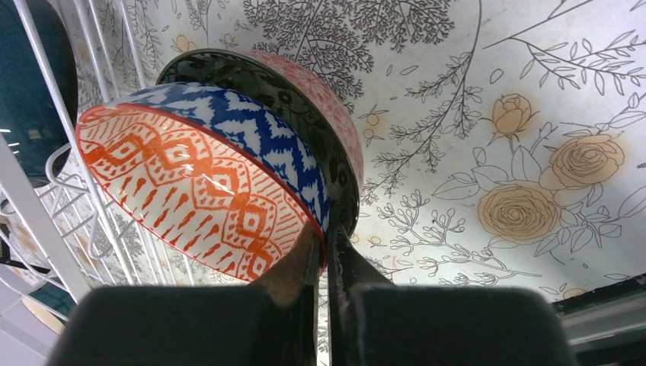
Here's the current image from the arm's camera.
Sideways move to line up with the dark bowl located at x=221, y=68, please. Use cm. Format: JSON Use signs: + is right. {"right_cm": -3.8}
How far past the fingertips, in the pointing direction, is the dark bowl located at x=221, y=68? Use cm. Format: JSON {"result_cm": 3.1}
